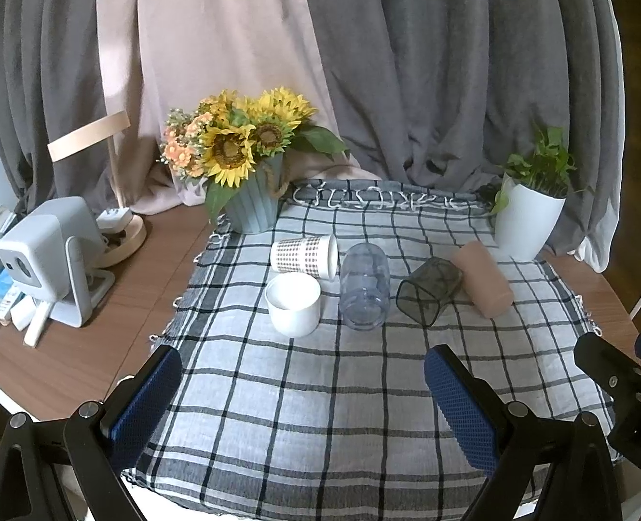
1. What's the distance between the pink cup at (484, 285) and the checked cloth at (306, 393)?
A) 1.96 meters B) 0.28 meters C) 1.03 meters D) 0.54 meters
B
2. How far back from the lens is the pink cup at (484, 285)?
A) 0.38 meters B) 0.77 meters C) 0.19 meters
A
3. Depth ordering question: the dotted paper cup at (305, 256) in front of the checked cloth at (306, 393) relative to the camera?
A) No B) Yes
A
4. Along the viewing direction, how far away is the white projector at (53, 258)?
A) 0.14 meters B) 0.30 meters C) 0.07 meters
B
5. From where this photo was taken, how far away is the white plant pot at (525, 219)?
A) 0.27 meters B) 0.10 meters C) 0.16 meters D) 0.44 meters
D
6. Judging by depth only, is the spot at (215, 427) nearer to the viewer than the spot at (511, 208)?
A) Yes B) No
A
